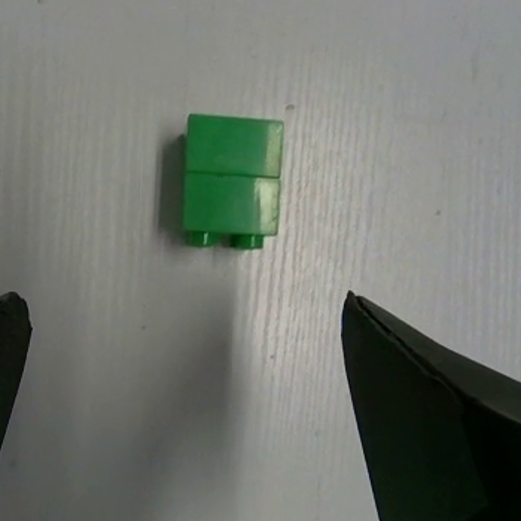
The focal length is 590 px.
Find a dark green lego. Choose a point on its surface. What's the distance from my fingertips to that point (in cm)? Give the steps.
Where the fingertips would meet: pixel (184, 309), depth: about 14.9 cm
Dark green lego: pixel (232, 154), depth: about 19.2 cm
Forward = object depth - fingertip depth = 19.2 - 14.9 = 4.3 cm
Right of the fingertips: about 1.4 cm
Down from the fingertips: about -4.6 cm
Distance = sqrt(forward^2 + right^2 + down^2) = sqrt(4.3^2 + 1.4^2 + (-4.6)^2) = 6.5 cm
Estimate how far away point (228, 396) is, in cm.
22.0
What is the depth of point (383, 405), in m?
0.116
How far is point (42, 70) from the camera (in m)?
0.217
